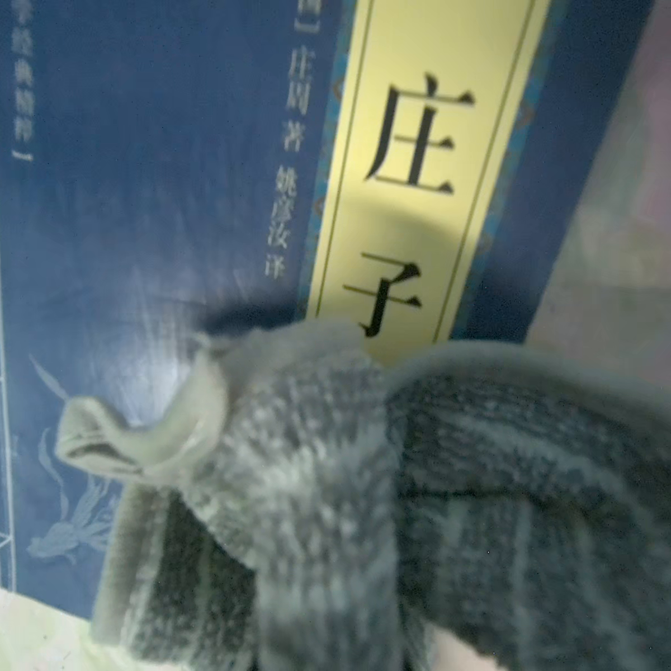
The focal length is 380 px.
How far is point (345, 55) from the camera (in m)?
0.070
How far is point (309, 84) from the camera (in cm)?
7.2
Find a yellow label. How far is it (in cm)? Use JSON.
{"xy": [439, 59], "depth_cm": 6.8}
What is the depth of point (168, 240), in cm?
8.6
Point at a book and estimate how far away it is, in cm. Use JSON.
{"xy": [227, 166], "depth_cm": 7.9}
